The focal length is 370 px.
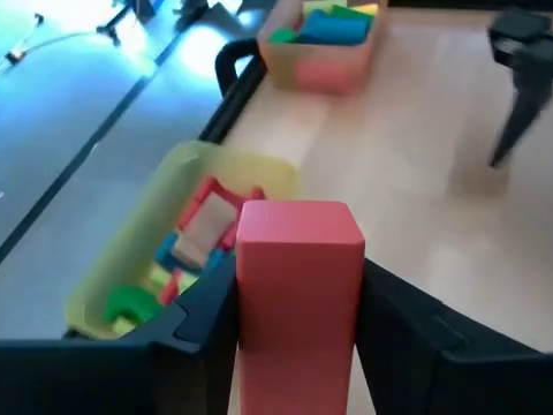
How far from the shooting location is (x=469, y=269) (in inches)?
12.11

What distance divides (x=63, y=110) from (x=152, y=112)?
548mm

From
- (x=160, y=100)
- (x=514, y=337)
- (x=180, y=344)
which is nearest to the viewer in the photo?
(x=180, y=344)

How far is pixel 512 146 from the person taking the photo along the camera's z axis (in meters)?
0.28

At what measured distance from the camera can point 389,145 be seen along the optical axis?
0.39m

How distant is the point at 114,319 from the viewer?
11.07 inches

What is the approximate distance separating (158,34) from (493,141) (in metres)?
2.27

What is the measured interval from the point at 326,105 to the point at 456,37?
0.19 m

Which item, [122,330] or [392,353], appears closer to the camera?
[392,353]

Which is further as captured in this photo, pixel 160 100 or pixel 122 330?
pixel 160 100

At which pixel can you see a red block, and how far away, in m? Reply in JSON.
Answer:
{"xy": [297, 287], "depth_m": 0.085}

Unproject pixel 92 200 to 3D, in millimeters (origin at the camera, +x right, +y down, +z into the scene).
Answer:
(-771, -31, 1506)

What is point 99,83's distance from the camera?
199.8 cm

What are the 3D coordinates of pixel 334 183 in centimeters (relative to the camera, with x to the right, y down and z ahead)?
(5.6, -2.3, 37.4)

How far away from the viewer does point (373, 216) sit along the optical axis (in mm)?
347

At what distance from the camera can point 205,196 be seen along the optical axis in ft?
1.13

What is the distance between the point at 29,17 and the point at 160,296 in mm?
3314

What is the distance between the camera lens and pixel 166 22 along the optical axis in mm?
2259
